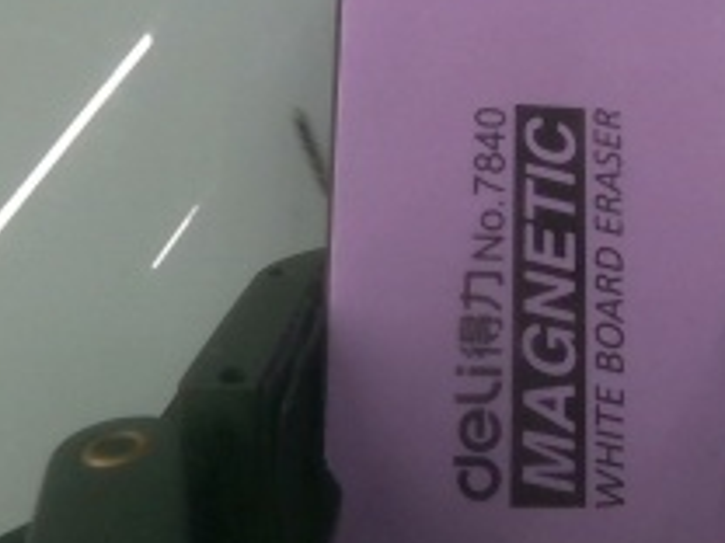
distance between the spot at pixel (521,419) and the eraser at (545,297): 13 millimeters
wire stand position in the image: Not in frame
